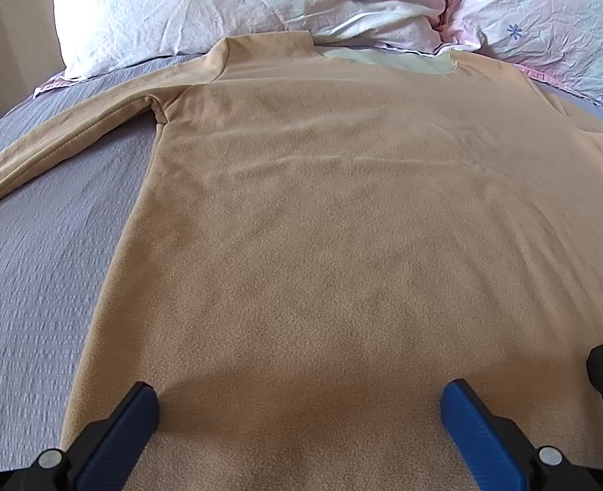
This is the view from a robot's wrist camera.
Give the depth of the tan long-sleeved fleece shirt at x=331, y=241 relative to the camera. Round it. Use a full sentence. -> In this image, the depth of the tan long-sleeved fleece shirt at x=331, y=241 is roughly 16 cm.
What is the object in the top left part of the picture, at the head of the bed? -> It is a white pillow.
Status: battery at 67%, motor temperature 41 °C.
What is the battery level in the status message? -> The battery is at 67%.
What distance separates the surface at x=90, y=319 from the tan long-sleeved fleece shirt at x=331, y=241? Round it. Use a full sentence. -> The direct distance between the surface at x=90, y=319 and the tan long-sleeved fleece shirt at x=331, y=241 works out to 12 cm.
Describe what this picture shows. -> A tan long-sleeved top is spread out on a bed with pale pillows behind it, and blue and black gripper fingers reach in from the bottom edge.
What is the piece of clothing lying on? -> It is lying on a bed covered with a bluish-purple sheet.
